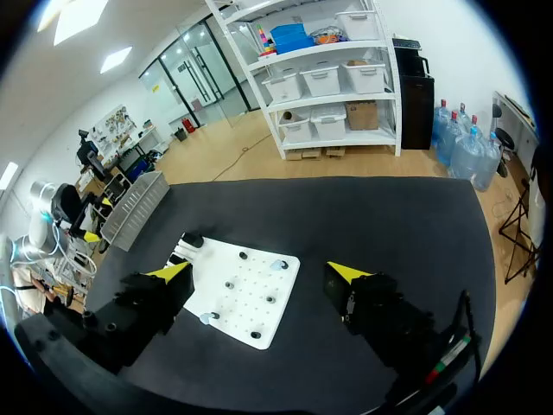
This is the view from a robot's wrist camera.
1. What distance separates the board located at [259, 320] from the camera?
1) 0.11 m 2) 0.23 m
2
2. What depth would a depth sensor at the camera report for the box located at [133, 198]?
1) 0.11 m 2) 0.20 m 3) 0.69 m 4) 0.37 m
3
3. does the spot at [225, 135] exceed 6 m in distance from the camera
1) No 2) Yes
1
